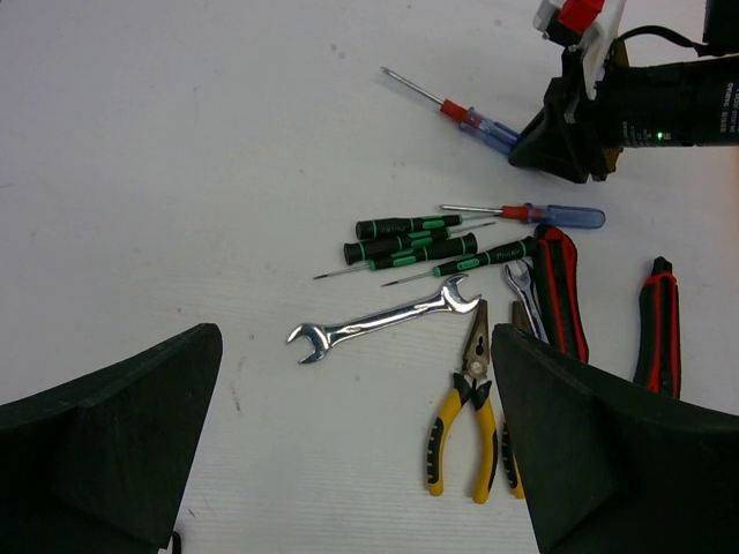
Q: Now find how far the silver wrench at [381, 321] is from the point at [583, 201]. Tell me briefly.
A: Best guess: 0.241m.
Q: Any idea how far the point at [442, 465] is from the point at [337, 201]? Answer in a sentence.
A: I get 0.239m.
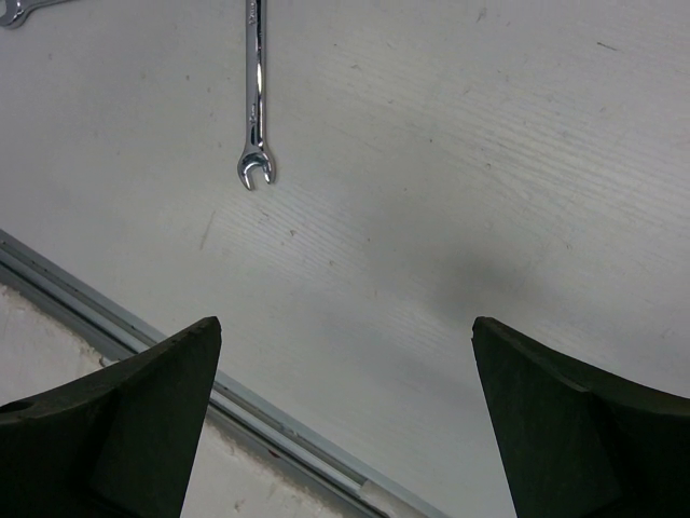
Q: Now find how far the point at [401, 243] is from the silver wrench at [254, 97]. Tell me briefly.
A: Best guess: 0.127m.
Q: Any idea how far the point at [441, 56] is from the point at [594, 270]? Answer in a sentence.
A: I get 0.138m.
